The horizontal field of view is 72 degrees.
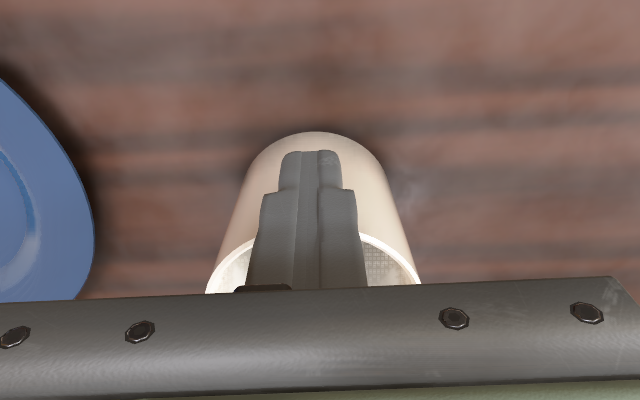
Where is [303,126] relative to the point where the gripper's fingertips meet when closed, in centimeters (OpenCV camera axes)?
(-0.6, -3.0, 7.6)

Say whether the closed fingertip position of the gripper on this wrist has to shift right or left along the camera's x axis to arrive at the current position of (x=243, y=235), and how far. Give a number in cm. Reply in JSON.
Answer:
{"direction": "left", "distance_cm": 2.6}

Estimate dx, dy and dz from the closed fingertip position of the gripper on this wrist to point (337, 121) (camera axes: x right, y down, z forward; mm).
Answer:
(12, -33, 74)

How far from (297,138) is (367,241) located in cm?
8.9

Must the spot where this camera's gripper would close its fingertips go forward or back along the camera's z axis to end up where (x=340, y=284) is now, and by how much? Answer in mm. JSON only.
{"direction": "back", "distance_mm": 67}

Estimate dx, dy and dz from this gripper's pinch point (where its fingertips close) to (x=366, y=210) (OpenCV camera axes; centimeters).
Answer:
(2.1, 1.4, 1.3)

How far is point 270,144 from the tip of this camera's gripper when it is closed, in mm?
87

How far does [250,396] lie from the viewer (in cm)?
6.1

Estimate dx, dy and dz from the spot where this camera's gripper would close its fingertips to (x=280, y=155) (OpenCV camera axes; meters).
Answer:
(-0.017, -0.013, 0.054)

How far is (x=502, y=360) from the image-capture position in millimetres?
63

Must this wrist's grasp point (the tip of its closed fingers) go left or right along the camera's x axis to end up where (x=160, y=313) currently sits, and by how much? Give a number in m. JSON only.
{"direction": "left", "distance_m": 0.024}

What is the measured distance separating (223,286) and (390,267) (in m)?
0.085

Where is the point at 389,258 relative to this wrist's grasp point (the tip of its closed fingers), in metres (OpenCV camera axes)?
(0.039, 0.040, 0.069)

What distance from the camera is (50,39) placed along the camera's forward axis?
0.215 metres

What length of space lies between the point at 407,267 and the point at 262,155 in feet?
0.344

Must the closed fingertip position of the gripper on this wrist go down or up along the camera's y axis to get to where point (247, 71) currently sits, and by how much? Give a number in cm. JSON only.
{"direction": "up", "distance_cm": 5.6}

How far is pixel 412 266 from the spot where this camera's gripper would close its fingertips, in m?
0.052

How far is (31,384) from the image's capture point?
6.4 cm

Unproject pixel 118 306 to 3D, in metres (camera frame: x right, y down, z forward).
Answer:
(-0.035, 0.019, 0.077)

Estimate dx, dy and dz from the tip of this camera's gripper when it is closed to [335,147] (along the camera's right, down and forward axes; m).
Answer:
(0.011, -0.017, 0.057)
